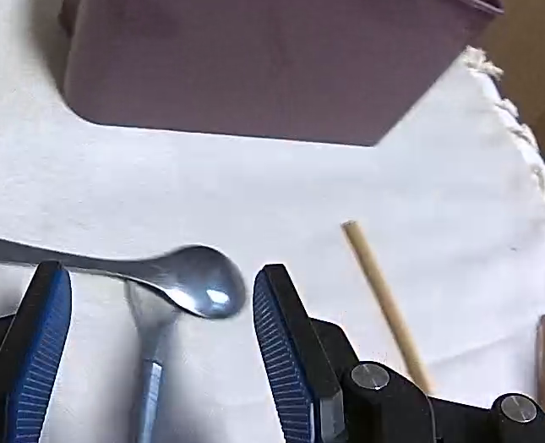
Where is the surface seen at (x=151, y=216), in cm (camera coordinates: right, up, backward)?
(-4.6, 0.2, -19.4)

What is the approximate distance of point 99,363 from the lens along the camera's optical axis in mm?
156

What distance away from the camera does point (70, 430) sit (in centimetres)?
14.1

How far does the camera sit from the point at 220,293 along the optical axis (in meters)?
0.190

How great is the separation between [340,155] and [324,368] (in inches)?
7.45

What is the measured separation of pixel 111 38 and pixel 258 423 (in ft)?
0.473

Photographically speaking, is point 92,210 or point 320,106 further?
point 320,106

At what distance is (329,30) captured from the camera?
0.630 ft

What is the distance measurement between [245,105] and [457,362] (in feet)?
0.509

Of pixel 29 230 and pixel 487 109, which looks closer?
pixel 29 230

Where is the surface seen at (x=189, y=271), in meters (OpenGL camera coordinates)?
(-0.030, -0.018, -0.187)

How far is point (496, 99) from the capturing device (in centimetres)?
40.0

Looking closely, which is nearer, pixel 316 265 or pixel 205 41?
pixel 205 41

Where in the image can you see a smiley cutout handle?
(73,265)

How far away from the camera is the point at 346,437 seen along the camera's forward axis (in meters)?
0.079

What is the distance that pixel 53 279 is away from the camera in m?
0.104

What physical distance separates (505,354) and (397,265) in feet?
0.270

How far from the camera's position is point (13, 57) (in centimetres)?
19.8
